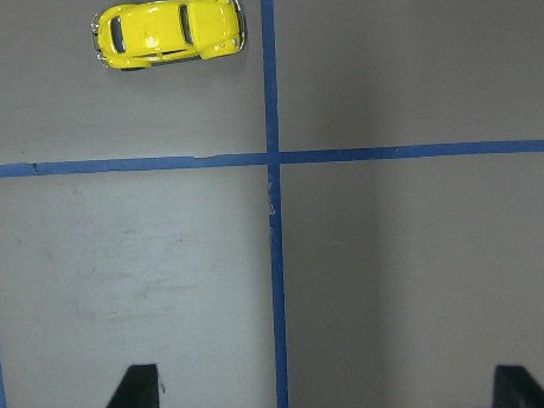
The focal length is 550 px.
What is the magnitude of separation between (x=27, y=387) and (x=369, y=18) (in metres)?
0.420

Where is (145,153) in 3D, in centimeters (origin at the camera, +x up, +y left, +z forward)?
(4.1, 10.2, 44.4)

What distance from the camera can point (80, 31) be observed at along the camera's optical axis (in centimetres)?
42.5

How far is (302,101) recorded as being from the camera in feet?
1.446

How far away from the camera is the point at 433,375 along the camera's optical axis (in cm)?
49.2

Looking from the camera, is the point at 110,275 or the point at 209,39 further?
the point at 110,275

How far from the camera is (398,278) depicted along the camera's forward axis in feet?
1.551

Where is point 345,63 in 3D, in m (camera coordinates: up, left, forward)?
(0.113, -0.059, 0.436)

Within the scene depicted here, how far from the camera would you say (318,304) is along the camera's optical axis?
1.557 feet

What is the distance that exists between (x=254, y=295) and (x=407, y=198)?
15.3 cm

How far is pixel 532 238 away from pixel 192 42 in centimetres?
32.7

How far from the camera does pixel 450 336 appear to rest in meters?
0.485

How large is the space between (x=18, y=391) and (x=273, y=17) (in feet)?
1.250

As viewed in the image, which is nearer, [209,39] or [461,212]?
[209,39]

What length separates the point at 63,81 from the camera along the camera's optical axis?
0.431m

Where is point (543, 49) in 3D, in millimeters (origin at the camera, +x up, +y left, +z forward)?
(126, -221, 439)

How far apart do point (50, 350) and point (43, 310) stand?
36 millimetres

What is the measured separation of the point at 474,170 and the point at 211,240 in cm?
22.7

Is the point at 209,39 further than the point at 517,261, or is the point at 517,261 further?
the point at 517,261

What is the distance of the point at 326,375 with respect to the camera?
19.20 inches

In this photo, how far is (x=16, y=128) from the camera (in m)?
0.436

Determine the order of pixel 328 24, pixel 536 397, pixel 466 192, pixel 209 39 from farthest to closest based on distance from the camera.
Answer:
pixel 466 192, pixel 328 24, pixel 209 39, pixel 536 397

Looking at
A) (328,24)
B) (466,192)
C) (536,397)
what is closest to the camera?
(536,397)
